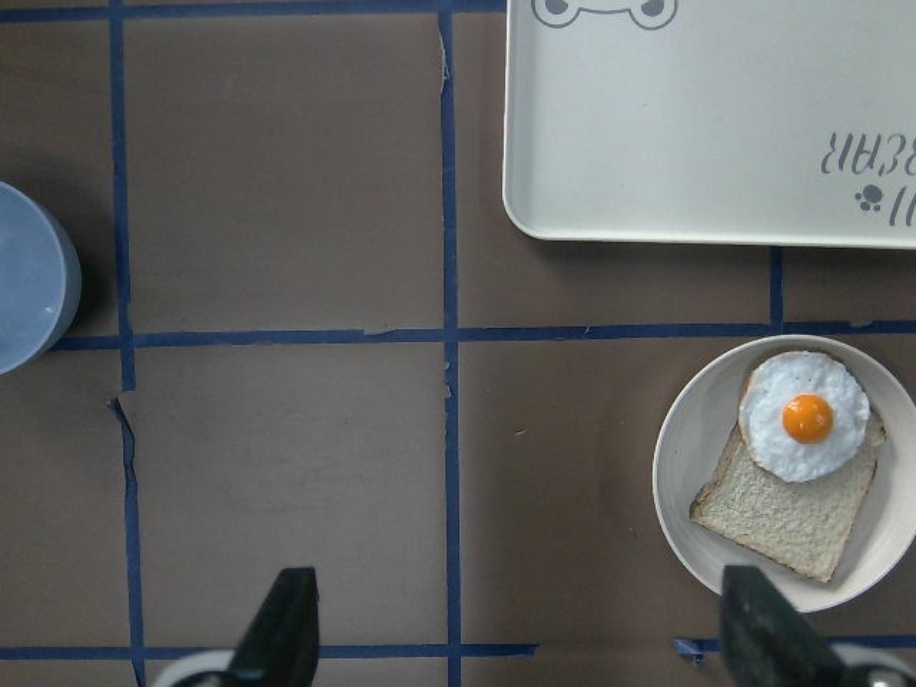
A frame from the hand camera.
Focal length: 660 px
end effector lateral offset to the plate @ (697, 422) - Right 16.1 centimetres
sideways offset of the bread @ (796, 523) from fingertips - Right 22.9 centimetres
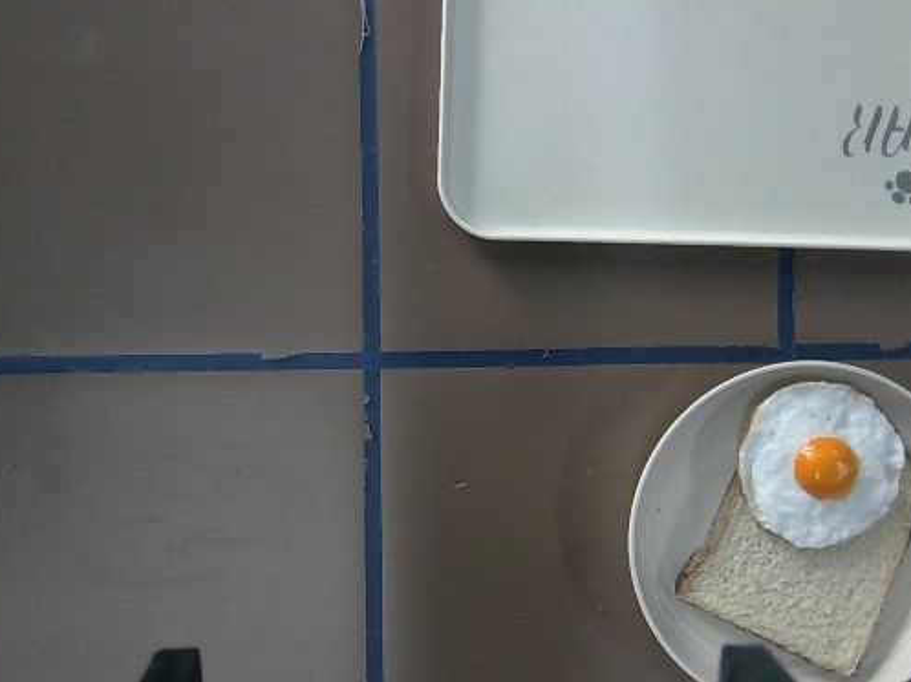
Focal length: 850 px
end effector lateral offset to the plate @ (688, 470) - Right 16.2 centimetres
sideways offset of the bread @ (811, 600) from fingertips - Right 22.8 centimetres
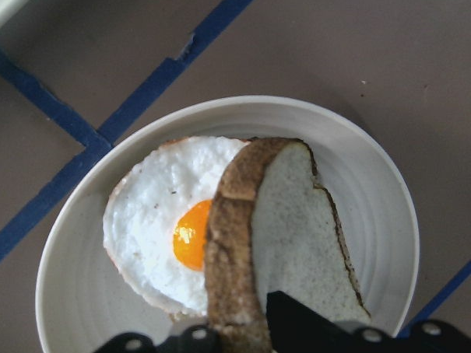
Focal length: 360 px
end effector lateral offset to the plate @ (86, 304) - Left 8.1 centimetres
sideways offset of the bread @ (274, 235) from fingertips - Right 0.7 centimetres
